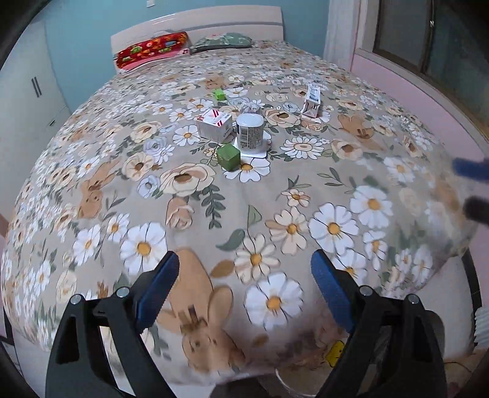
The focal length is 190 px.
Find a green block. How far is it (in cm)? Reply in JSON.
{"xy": [228, 155], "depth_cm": 29.4}
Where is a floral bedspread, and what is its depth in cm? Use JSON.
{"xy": [128, 184], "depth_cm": 29.2}
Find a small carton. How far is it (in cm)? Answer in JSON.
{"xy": [214, 125], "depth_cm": 31.5}
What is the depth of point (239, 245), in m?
0.221
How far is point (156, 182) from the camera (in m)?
0.289
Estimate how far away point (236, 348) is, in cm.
16.3
